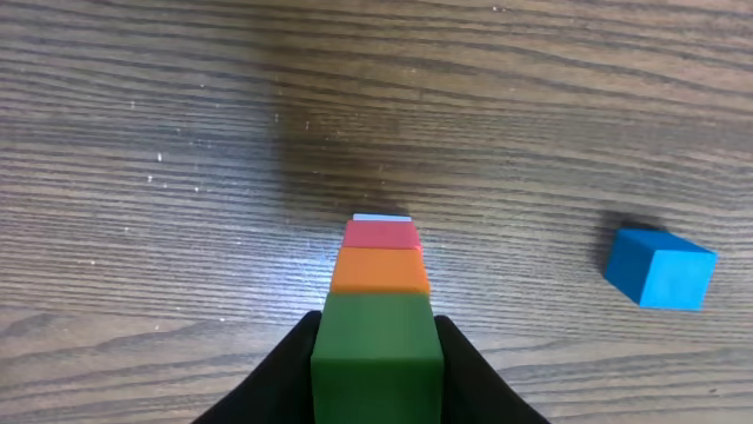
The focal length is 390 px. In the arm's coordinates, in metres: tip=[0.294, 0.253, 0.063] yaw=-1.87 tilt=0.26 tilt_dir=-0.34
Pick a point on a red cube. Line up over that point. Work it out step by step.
Red cube: pixel (381, 233)
Spot straight below the gripper: (375, 334)
Gap right in the picture: about 0.001 m
Gap up in the picture: about 0.016 m
Picture right, in the arm's axes = (cos(yaw), sin(yaw)) = (cos(-1.87), sin(-1.87)) = (-0.295, -0.956)
Picture up, in the arm's axes = (-sin(yaw), cos(yaw)) = (0.956, -0.295)
Move = gap right * picture right + gap up * picture up = 0.001 * (-0.295, -0.956) + 0.016 * (0.956, -0.295) = (0.015, -0.006) m
New position = tip + move = (0.294, 0.253) + (0.015, -0.006) = (0.309, 0.247) m
Length of the move = sqrt(0.015^2 + (-0.006)^2) = 0.016 m
Lined up before the move (within 0.02 m)? 0.016 < 0.02, so yes
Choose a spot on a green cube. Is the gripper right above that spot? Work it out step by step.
Green cube: pixel (377, 368)
Spot straight below the gripper: (375, 334)
Gap right in the picture: about 0.000 m
Gap up in the picture: about 0.008 m (measured parallel to the ground, though from here the point appears below the landing spot)
Picture right, in the arm's axes = (cos(yaw), sin(yaw)) = (cos(-1.87), sin(-1.87)) = (-0.295, -0.956)
Picture up, in the arm's axes = (-sin(yaw), cos(yaw)) = (0.956, -0.295)
Move = gap right * picture right + gap up * picture up = 0.000 * (-0.295, -0.956) + 0.008 * (0.956, -0.295) = (0.008, -0.002) m
New position = tip + move = (0.294, 0.253) + (0.008, -0.002) = (0.302, 0.251) m
Length of the move = sqrt(0.008^2 + (-0.002)^2) = 0.008 m
Lined up (within 0.02 m)? 0.008 < 0.02, so yes
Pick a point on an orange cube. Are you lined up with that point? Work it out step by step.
Orange cube: pixel (381, 271)
Spot straight below the gripper: (375, 334)
Gap right in the picture: about 0.001 m
Gap up in the picture: about 0.014 m
Picture right, in the arm's axes = (cos(yaw), sin(yaw)) = (cos(-1.87), sin(-1.87)) = (-0.295, -0.956)
Picture up, in the arm's axes = (-sin(yaw), cos(yaw)) = (0.956, -0.295)
Move = gap right * picture right + gap up * picture up = 0.001 * (-0.295, -0.956) + 0.014 * (0.956, -0.295) = (0.013, -0.005) m
New position = tip + move = (0.294, 0.253) + (0.013, -0.005) = (0.307, 0.248) m
Length of the move = sqrt(0.013^2 + (-0.005)^2) = 0.014 m
Lined up (within 0.02 m)? 0.014 < 0.02, so yes
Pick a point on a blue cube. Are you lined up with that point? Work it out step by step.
Blue cube: pixel (661, 267)
Spot straight below the gripper: (375, 334)
Gap right in the picture: about 0.114 m
Gap up in the picture: about -0.001 m
Picture right, in the arm's axes = (cos(yaw), sin(yaw)) = (cos(-1.87), sin(-1.87)) = (-0.295, -0.956)
Picture up, in the arm's axes = (-sin(yaw), cos(yaw)) = (0.956, -0.295)
Move = gap right * picture right + gap up * picture up = 0.114 * (-0.295, -0.956) + (-0.001) * (0.956, -0.295) = (-0.035, -0.109) m
New position = tip + move = (0.294, 0.253) + (-0.035, -0.109) = (0.259, 0.144) m
Length of the move = sqrt((-0.035)^2 + (-0.109)^2) = 0.114 m
Lined up (within 0.02 m)? 0.114 >= 0.02, so no
